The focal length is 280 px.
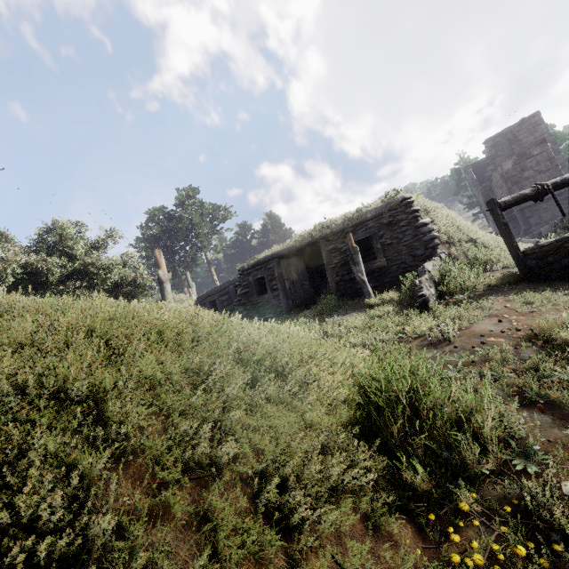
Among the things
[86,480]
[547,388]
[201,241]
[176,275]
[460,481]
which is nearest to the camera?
[86,480]

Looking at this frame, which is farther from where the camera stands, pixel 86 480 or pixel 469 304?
pixel 469 304

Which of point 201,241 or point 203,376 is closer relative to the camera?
point 203,376

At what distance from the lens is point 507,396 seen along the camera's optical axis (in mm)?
2877

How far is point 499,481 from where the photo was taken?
201cm

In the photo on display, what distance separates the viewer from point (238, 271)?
47.1 feet

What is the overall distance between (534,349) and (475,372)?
2.74 ft

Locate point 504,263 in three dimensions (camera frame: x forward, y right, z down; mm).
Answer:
(7996, 6184, -587)

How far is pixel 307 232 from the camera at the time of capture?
1251cm

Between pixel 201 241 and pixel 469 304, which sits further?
pixel 201 241

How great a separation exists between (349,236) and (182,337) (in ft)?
23.3

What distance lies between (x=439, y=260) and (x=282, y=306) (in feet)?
22.5

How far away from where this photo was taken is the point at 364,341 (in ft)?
18.1

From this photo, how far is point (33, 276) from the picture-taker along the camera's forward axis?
35.0 ft

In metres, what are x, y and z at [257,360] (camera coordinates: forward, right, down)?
(2.67, -0.25, 0.71)

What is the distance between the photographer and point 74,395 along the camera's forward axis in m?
1.59

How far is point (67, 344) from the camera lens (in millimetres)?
1725

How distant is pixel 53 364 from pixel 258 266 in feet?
39.5

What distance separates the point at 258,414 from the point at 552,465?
204 cm

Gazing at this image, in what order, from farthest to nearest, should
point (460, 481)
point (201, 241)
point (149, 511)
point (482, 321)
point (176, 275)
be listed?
1. point (176, 275)
2. point (201, 241)
3. point (482, 321)
4. point (460, 481)
5. point (149, 511)

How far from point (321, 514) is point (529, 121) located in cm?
3457

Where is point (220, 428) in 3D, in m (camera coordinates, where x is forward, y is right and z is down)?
(2.03, -0.46, 1.02)

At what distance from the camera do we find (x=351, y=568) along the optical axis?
1590 mm
